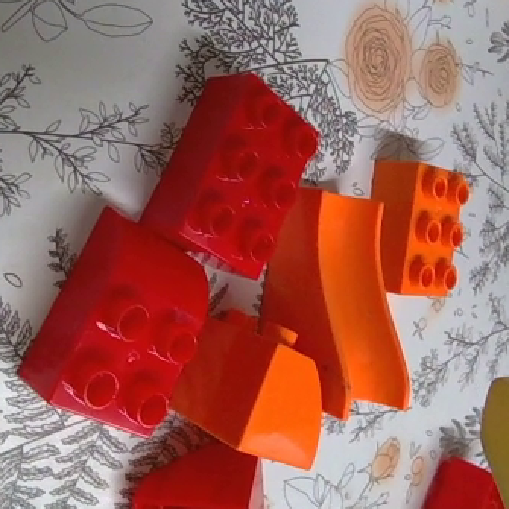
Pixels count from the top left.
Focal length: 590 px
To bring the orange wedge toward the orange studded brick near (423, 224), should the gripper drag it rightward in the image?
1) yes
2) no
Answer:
1
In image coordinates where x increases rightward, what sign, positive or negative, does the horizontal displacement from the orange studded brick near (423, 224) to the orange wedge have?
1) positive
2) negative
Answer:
2
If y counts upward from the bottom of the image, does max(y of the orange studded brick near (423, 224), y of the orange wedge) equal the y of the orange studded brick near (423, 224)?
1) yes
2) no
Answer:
1
